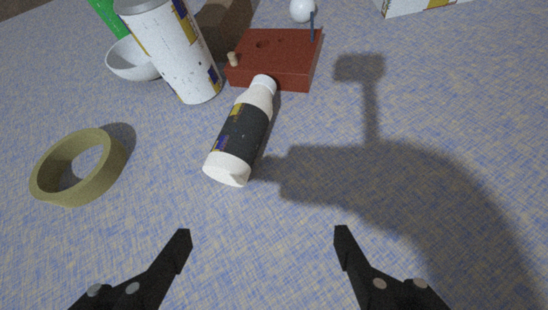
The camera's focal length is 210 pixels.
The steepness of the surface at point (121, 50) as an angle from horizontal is 78 deg.
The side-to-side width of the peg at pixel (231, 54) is 1.0 cm.
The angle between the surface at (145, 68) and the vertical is 5 deg.
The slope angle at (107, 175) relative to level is 90 deg.
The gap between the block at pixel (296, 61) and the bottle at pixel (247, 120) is 1.4 cm.
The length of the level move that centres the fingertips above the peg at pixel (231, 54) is 22.6 cm.
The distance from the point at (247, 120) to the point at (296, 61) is 11.0 cm.
